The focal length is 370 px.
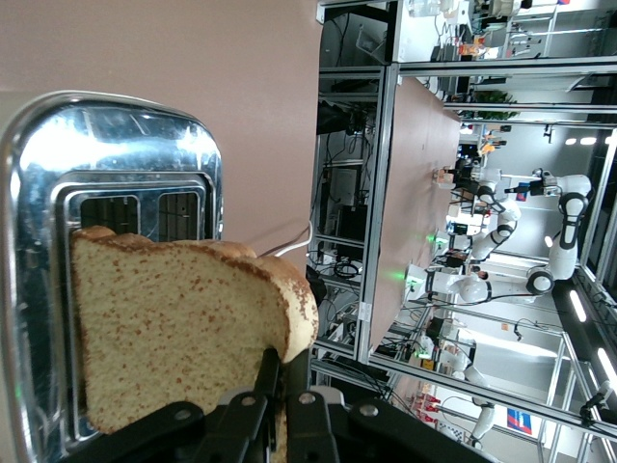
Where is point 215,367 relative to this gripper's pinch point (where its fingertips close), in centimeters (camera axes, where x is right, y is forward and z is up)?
(-3.2, 0.2, 0.0)

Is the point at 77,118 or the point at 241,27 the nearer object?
the point at 77,118

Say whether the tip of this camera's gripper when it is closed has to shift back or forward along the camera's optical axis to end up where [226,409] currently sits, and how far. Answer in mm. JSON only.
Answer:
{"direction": "back", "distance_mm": 48}

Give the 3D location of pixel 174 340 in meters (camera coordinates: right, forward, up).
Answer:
(-0.064, 0.174, -0.051)

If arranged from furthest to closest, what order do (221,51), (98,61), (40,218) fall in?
(221,51), (98,61), (40,218)

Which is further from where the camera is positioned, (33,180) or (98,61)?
(98,61)

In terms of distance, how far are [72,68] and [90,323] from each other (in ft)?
0.894

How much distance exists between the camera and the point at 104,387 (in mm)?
202

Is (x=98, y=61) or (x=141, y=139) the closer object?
(x=141, y=139)

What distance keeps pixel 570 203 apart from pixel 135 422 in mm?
2045

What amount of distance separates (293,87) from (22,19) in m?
0.456

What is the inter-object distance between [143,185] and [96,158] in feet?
0.106

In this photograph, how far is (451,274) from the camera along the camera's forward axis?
6.727ft

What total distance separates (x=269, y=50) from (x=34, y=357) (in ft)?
1.870

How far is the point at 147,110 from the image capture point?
22.1cm

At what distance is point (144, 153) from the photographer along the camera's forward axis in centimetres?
22.1

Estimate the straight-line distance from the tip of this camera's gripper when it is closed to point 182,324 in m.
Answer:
0.052

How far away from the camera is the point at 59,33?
0.332m

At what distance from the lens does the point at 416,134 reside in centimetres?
176.6

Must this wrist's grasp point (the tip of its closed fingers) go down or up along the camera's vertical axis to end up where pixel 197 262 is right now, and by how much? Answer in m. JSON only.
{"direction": "up", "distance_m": 0.047}

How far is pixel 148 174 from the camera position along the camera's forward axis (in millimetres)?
226

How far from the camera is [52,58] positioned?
0.330 meters

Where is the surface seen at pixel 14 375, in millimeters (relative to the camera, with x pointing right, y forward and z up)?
(-144, 181, -70)

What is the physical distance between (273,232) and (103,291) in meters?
0.531

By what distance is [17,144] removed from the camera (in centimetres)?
16.7

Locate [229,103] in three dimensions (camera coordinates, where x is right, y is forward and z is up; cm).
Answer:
(-12.0, 55.1, 19.2)

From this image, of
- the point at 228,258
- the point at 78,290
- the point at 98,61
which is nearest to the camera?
the point at 228,258
